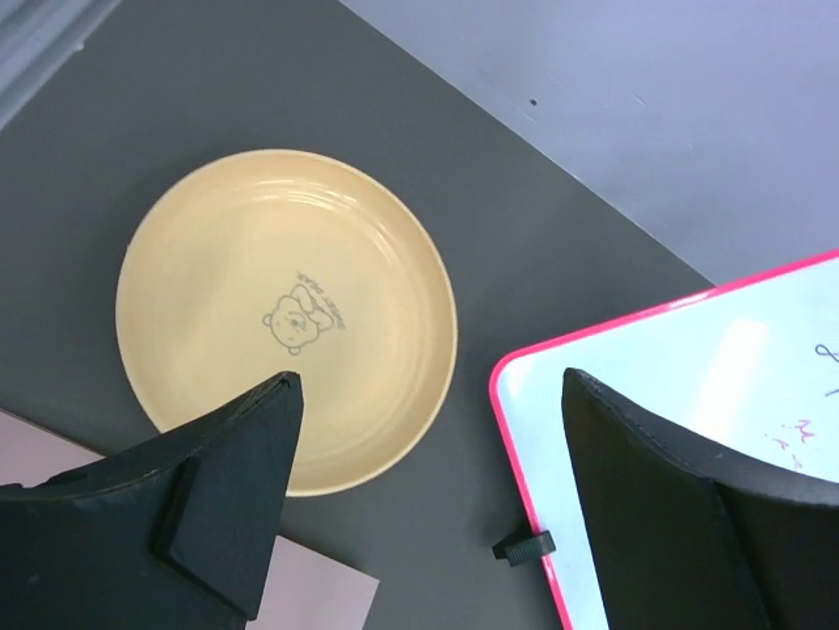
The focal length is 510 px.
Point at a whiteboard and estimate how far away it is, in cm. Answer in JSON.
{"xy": [736, 361], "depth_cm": 33.1}
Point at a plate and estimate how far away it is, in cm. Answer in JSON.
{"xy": [278, 261], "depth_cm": 31.0}
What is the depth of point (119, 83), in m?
0.306
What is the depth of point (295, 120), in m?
0.361
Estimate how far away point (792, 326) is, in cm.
33.0
